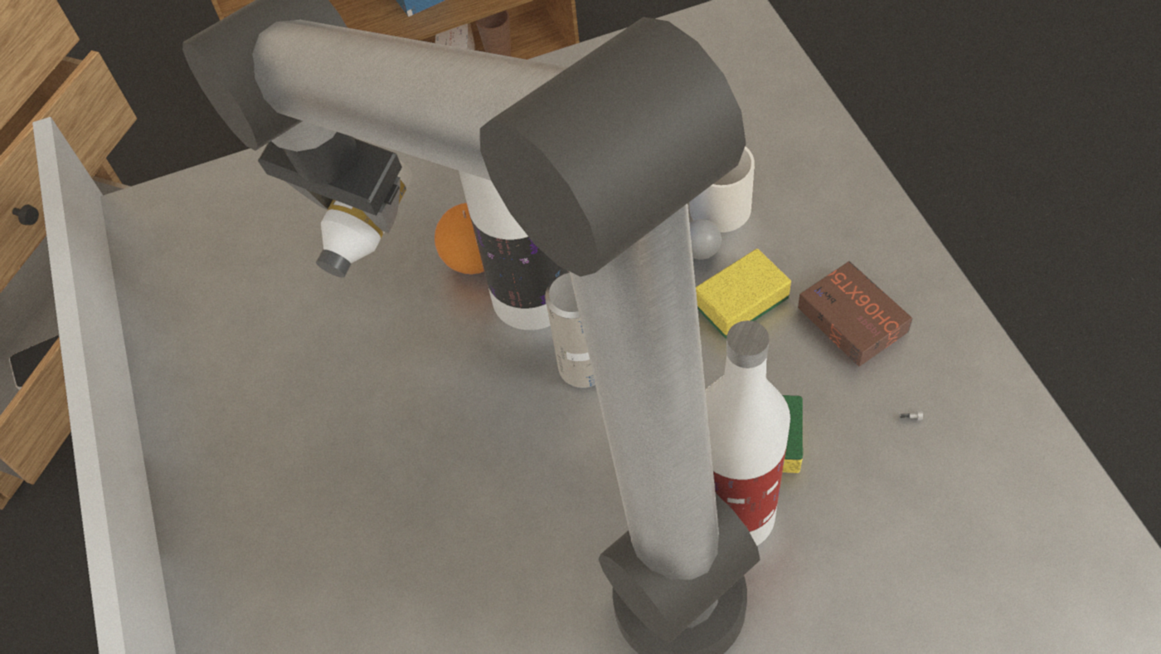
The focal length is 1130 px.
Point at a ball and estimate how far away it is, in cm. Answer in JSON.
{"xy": [704, 238], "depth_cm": 118.6}
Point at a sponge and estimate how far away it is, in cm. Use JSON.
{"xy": [742, 291], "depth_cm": 115.3}
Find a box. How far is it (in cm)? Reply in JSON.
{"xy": [854, 313], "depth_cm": 113.4}
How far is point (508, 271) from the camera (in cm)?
110.2
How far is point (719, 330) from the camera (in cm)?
116.2
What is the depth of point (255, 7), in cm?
80.5
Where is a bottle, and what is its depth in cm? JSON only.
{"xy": [748, 431], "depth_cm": 86.4}
